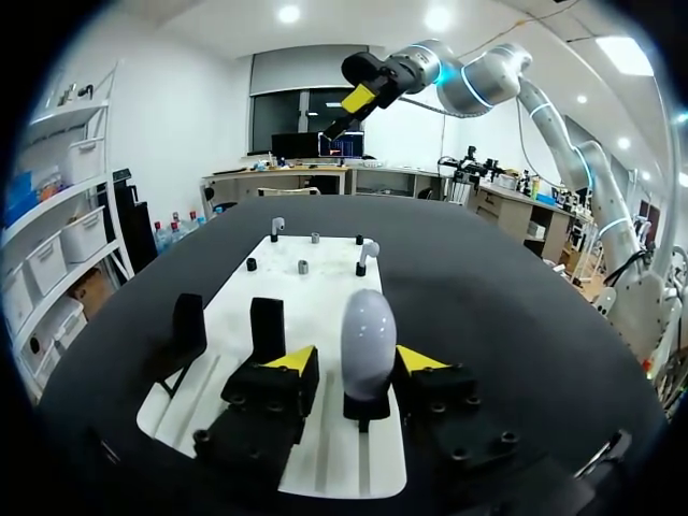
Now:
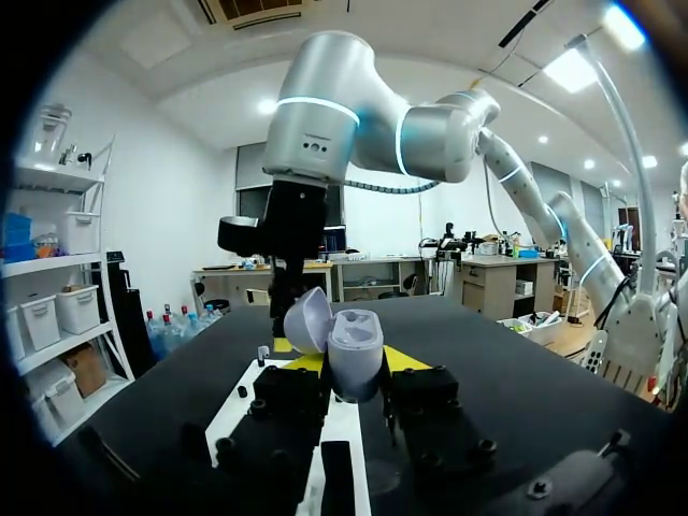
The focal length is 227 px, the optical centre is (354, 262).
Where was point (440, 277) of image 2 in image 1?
[455, 198]
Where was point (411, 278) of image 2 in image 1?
[426, 192]
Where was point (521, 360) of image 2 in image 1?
[540, 279]
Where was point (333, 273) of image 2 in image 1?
[348, 177]
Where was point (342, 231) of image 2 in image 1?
[360, 137]
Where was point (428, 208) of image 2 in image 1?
[452, 128]
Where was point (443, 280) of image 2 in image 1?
[458, 200]
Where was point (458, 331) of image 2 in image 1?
[478, 237]
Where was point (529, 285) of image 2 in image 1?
[541, 230]
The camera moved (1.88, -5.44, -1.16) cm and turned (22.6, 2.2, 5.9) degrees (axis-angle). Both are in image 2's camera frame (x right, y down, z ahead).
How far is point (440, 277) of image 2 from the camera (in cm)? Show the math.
Match in image 1: (455, 198)
Lens distortion: too large to triangulate
Depth by eye ≈ 243.9 cm
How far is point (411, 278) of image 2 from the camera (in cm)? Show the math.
Match in image 1: (426, 192)
Lens distortion: small
With the camera's turn undone = (426, 192) rotated by (-22.6, -2.2, -5.9) degrees = (411, 278)
Disparity in x = 411 − 411 = 0 px, too small to triangulate
Depth by eye ≈ 187.7 cm
